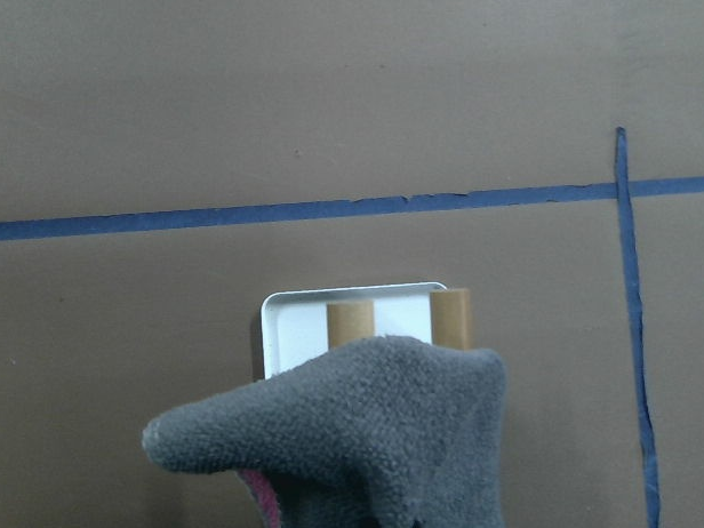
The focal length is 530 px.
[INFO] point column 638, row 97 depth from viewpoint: 32.7 cm
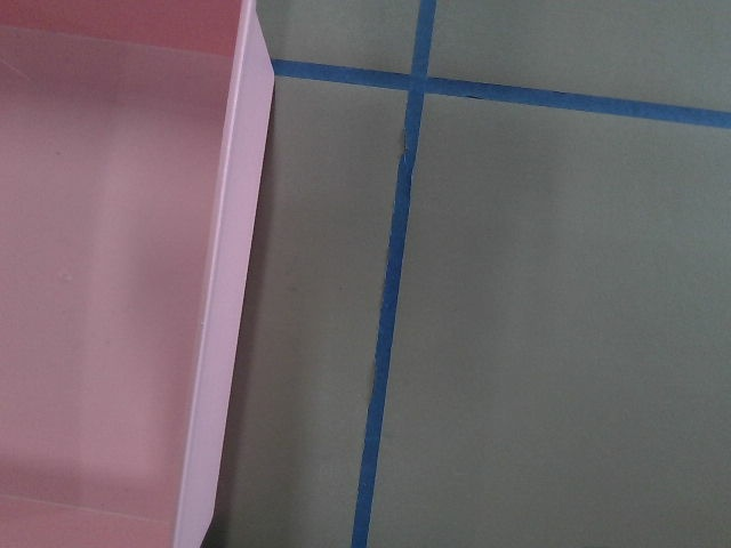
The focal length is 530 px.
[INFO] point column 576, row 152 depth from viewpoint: 33.5 cm
